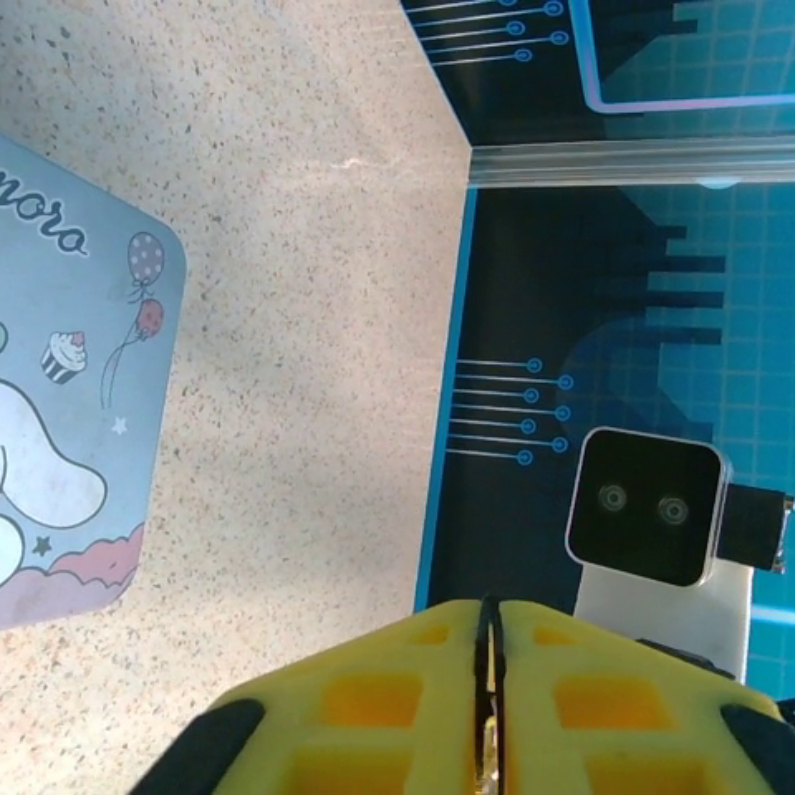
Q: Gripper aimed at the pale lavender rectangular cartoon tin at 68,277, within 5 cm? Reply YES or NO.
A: NO
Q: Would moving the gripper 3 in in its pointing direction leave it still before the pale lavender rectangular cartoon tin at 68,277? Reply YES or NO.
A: YES
